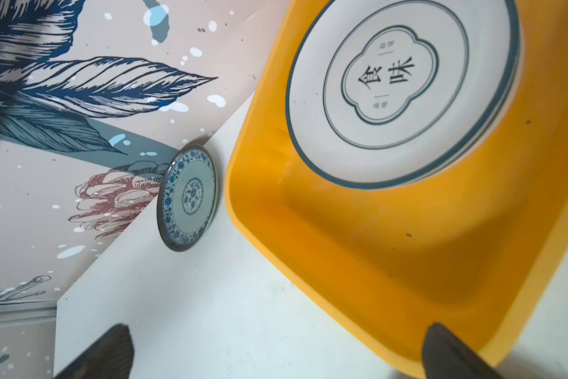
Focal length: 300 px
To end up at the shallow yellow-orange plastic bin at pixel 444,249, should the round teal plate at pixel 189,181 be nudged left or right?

Right

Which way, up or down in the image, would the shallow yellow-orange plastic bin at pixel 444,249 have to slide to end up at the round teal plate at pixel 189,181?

Up

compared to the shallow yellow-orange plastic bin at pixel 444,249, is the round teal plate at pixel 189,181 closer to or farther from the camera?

Farther

